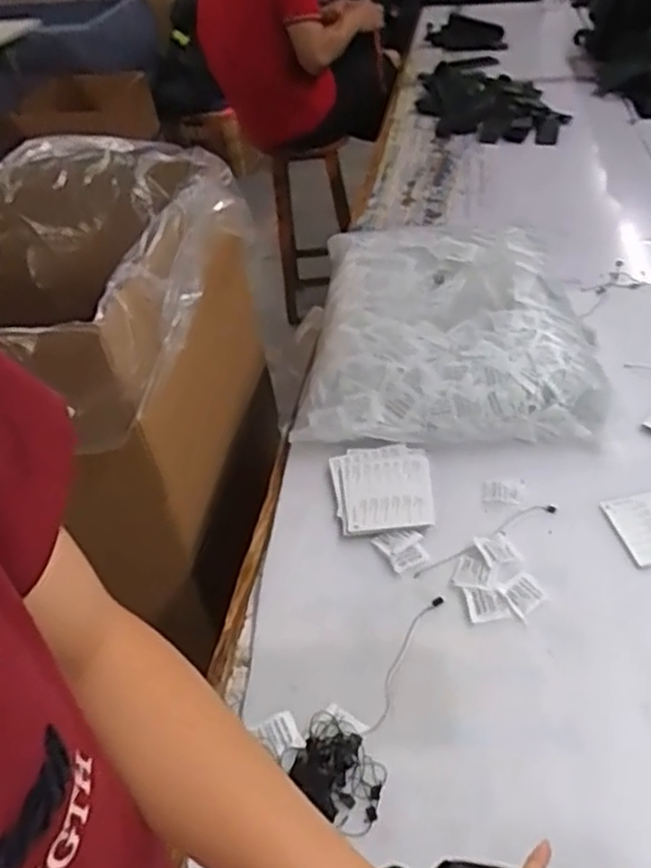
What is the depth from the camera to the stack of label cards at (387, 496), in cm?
77.2
